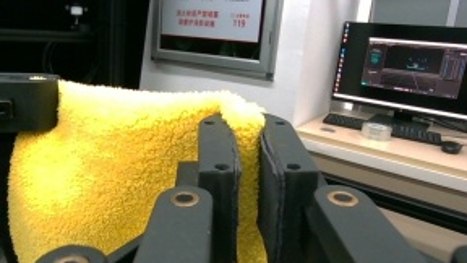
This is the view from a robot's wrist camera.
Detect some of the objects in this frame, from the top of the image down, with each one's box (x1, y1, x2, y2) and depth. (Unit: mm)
black keyboard: [323, 114, 443, 146]; 1359 mm
black computer mouse: [441, 141, 462, 154]; 1199 mm

